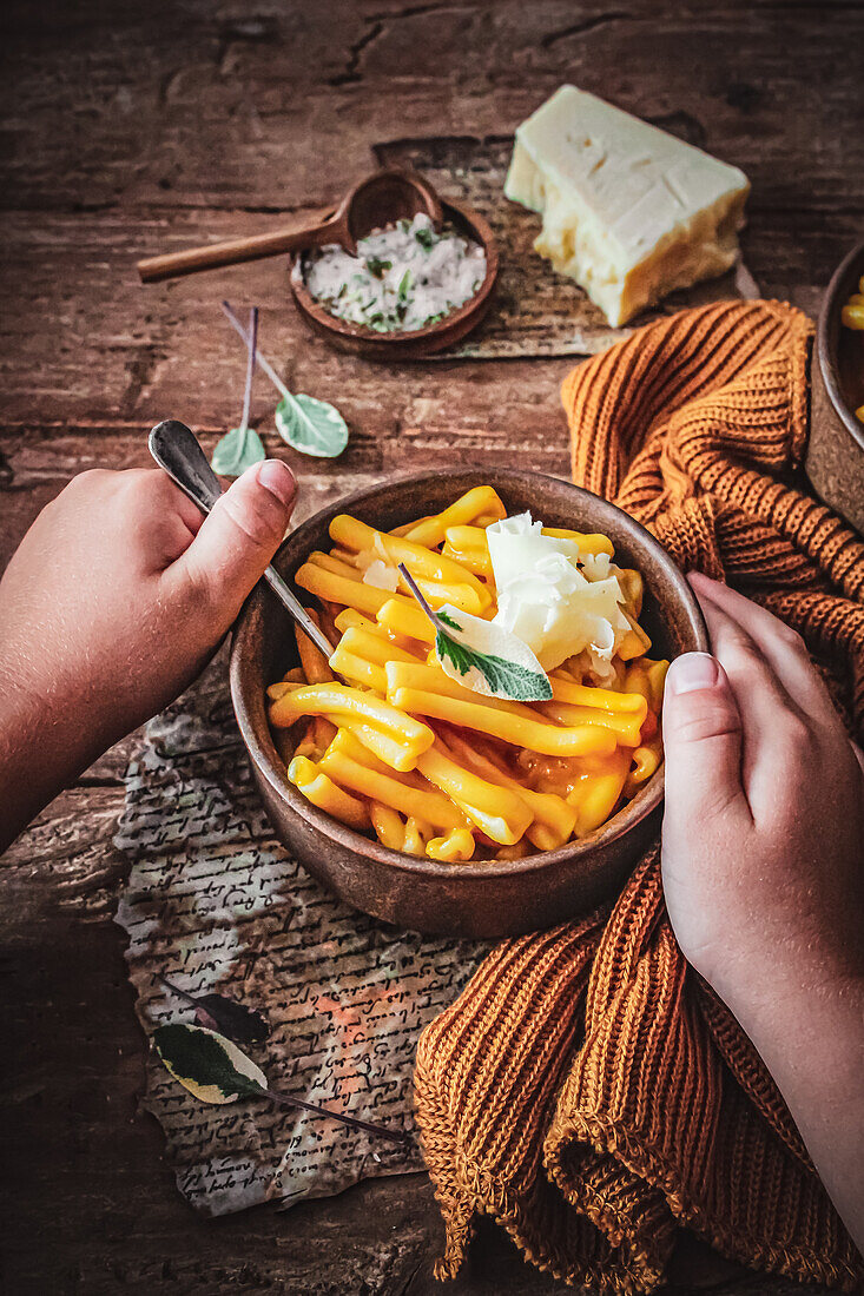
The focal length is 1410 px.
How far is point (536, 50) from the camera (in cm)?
73.2
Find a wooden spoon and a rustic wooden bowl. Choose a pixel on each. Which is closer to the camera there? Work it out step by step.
Wooden spoon: pixel (332, 229), depth ≈ 61.8 cm
Rustic wooden bowl: pixel (429, 878), depth ≈ 41.5 cm
Comparison: 41.5 < 61.8
Answer: rustic wooden bowl
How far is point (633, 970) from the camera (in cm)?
44.6
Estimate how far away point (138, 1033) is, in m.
0.462
